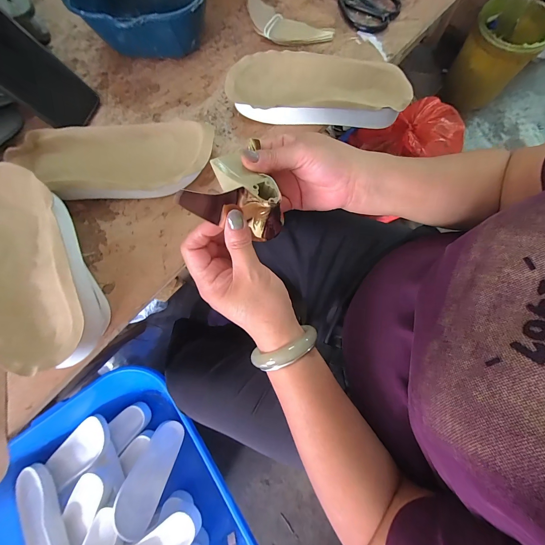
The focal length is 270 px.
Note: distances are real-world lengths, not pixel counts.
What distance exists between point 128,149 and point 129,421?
731 millimetres

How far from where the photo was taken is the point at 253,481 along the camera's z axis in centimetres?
88.0

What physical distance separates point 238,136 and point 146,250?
7.90 inches

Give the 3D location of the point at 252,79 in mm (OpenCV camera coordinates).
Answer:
(-27, -266, 368)

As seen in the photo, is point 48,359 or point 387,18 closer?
point 48,359

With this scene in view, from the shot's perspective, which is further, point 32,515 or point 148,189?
point 32,515

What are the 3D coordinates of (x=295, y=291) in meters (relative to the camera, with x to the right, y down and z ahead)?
(0.048, 0.041, 0.555)

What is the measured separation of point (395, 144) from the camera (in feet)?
2.962

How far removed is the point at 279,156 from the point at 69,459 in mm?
900

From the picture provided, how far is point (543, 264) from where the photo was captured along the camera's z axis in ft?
0.508

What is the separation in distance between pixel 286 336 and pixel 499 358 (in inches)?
5.97

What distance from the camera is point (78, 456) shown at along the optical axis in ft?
2.276

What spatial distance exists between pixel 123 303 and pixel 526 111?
1.791 m

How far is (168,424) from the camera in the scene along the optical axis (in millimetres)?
724

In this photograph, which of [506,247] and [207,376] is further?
[207,376]

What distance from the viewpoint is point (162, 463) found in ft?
2.233

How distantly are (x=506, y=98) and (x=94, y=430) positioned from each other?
2061 millimetres

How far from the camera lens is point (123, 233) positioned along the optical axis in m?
0.344

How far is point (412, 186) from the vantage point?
0.916 feet

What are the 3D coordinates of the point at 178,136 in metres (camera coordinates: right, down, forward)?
(-0.122, -0.176, 0.348)

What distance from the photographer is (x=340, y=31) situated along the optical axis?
42.2 centimetres

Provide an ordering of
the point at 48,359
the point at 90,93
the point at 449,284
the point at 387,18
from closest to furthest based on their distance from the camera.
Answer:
the point at 449,284, the point at 48,359, the point at 90,93, the point at 387,18

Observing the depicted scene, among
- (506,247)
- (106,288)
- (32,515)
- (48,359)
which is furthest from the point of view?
(32,515)
